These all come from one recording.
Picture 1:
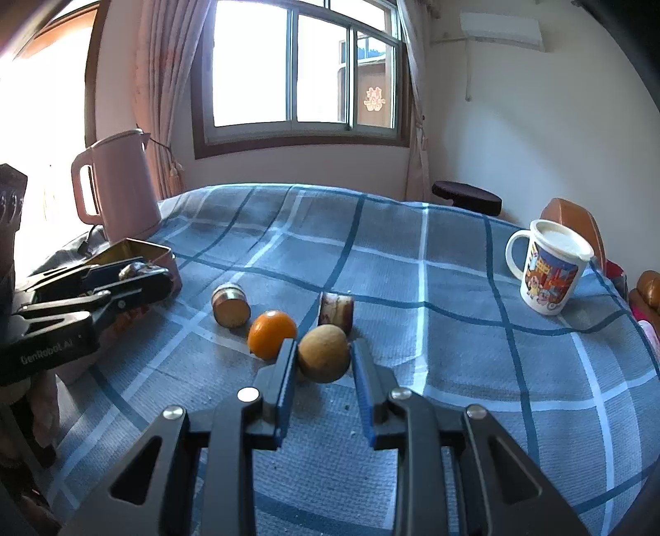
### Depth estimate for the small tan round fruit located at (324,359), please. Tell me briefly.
Close to 10.6 cm.

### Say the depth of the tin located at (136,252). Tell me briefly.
Roughly 30.4 cm from the viewpoint.

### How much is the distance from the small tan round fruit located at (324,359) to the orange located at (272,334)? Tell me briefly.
8.6 cm or so.

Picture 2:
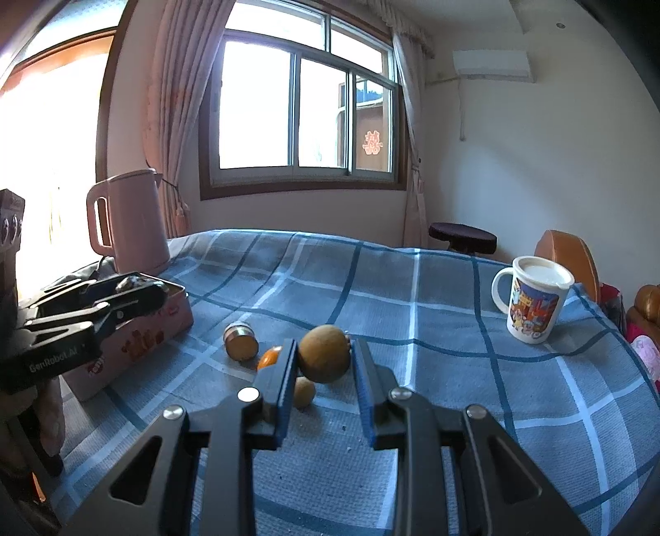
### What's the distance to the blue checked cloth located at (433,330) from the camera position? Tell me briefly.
Roughly 29.3 cm from the viewpoint.

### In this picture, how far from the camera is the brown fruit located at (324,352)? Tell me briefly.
10.7 cm.

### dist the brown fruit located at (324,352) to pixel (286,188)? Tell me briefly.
It comes to 149.2 cm.

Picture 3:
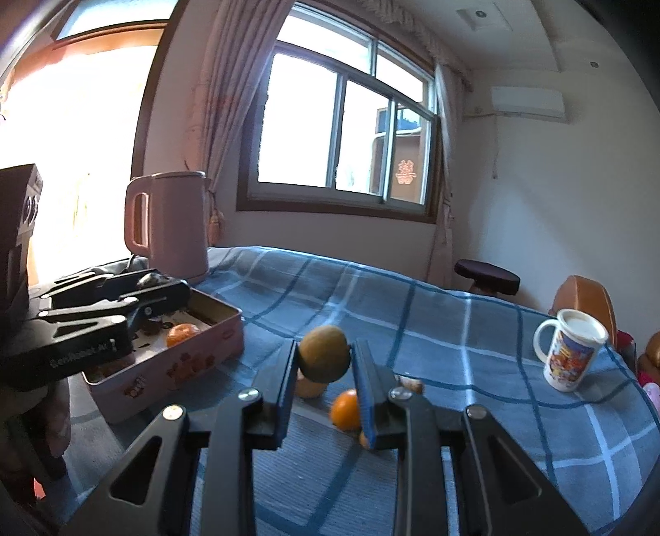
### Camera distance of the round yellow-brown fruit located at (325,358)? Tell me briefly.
Around 10.6 cm.

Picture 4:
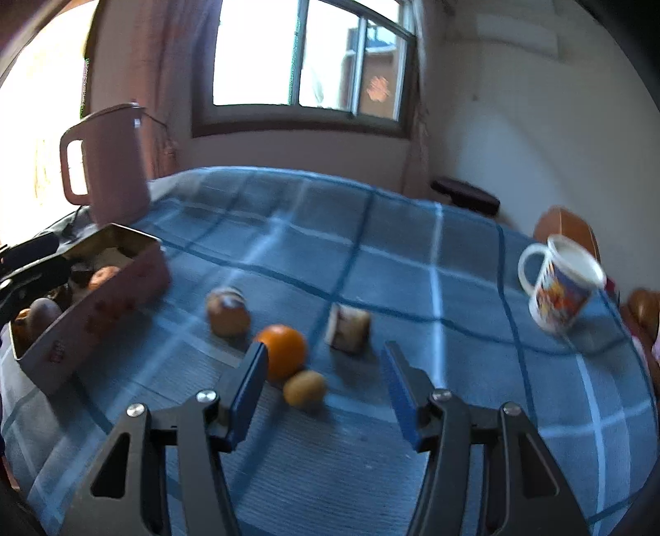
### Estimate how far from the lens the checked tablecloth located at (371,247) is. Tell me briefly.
It's roughly 32.2 cm from the lens.

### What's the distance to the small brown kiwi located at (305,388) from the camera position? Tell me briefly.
That's 14.1 cm.

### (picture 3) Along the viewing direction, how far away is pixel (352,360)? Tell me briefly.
Maybe 11.3 cm.

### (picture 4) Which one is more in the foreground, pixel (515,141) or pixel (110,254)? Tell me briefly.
Pixel (110,254) is nearer.

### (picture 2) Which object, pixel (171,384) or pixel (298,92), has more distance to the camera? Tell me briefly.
Pixel (298,92) is deeper.

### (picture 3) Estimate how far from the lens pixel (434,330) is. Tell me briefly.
Looks like 36.4 cm.

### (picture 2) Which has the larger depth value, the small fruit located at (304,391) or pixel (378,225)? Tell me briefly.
The more distant is pixel (378,225).

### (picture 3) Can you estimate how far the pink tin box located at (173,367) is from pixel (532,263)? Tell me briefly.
approx 258.8 cm

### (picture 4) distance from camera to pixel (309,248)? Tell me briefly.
Depth: 30.5 cm.

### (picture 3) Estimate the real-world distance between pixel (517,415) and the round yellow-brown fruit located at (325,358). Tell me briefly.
Estimated: 26.2 cm.

